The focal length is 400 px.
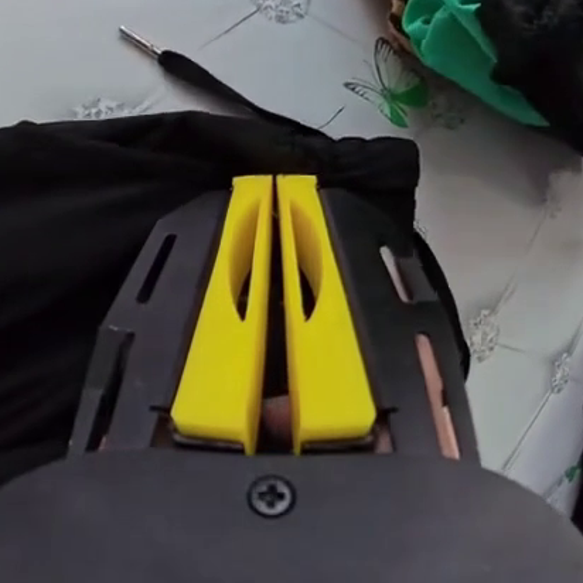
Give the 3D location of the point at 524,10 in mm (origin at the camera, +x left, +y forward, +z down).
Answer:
(-81, 97, -87)

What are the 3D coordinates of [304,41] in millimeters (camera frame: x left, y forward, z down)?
(-9, 175, -125)

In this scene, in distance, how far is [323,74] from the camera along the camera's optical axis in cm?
18.1

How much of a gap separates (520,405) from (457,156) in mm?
185

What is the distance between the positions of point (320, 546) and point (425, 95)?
223 mm

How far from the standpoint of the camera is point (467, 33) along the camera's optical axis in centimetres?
13.5

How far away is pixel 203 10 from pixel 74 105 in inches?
3.06

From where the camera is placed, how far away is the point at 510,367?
0.839ft

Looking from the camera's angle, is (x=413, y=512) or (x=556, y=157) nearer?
(x=413, y=512)

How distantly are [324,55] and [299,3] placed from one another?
3.2 centimetres

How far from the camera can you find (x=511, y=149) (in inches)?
9.17

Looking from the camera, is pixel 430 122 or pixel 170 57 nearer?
pixel 170 57

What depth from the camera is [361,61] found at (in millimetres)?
187

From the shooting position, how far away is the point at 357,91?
188mm

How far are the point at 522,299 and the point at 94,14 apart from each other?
30.5 cm

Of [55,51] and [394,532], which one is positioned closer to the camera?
[394,532]

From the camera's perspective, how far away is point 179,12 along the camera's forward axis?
151 millimetres

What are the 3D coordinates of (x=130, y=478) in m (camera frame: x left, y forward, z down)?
(0.022, 0.053, 0.028)

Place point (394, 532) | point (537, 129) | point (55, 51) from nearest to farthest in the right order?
point (394, 532) < point (55, 51) < point (537, 129)

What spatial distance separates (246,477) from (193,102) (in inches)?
6.24

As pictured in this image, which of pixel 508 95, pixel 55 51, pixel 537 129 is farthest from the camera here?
pixel 537 129

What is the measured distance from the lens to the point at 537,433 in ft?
0.930

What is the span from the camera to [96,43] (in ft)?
0.463
